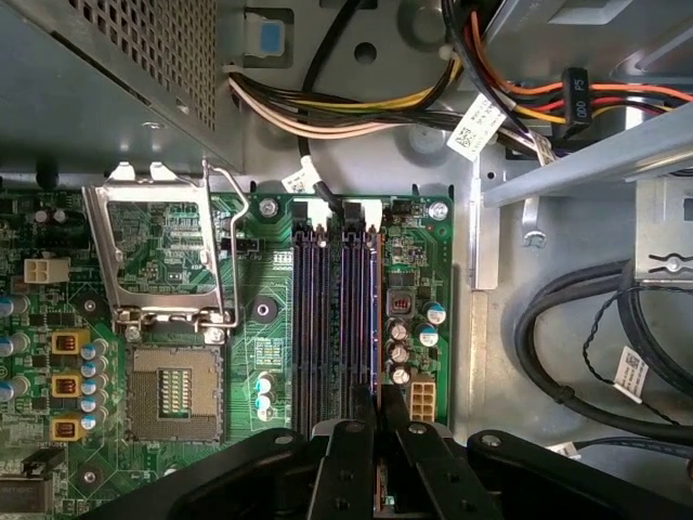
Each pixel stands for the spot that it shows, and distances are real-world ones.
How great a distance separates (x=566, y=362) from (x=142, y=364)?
190 millimetres

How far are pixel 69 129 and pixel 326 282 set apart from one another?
0.331ft

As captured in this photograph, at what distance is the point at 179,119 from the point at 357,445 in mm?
98

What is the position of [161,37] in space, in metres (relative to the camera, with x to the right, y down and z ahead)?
(-0.047, -0.058, 0.107)

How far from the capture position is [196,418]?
0.18m

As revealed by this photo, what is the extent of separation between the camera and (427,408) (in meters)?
0.18

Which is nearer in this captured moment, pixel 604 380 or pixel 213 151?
pixel 213 151

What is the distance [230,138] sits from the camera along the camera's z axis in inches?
6.64

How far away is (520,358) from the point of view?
0.633 ft

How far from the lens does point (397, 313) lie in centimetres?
17.5

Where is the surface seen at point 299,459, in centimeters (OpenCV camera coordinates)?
(-1.1, 4.6, 10.0)

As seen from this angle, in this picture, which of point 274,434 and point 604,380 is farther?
point 604,380

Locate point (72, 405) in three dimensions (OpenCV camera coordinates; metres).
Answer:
(-0.118, 0.060, 0.182)

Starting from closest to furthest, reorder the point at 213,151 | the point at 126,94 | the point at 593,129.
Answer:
the point at 126,94 < the point at 213,151 < the point at 593,129

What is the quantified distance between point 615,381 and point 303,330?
0.14 meters

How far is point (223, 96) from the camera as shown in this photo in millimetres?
160

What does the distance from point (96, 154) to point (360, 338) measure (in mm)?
117

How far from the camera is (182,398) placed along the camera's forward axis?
0.18 m

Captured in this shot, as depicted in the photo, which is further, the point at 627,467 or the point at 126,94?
the point at 627,467

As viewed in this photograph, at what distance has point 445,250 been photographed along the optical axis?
0.18 metres

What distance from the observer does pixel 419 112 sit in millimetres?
178

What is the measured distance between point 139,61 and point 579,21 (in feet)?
0.41

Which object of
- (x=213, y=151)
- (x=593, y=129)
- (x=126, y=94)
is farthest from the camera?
(x=593, y=129)
